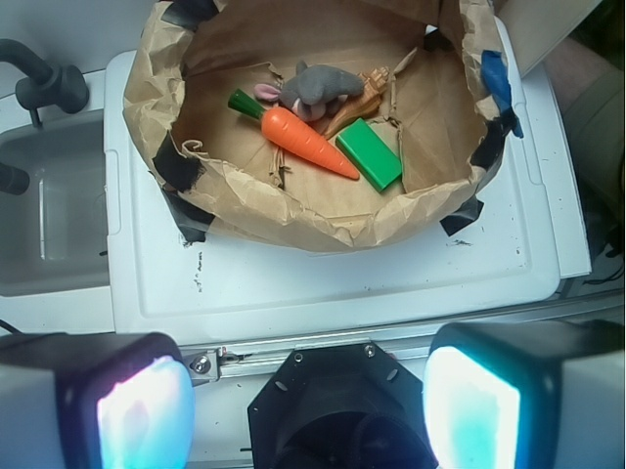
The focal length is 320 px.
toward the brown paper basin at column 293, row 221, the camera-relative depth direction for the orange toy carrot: closer
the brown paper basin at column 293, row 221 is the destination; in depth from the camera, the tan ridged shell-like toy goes closer
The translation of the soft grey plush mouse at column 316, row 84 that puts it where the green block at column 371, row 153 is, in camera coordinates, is 49 mm to the right, 45 mm down and 32 mm forward.
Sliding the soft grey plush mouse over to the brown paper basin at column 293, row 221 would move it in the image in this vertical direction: down.
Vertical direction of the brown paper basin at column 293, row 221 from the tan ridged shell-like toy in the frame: down
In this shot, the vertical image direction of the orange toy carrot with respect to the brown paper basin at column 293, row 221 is up.
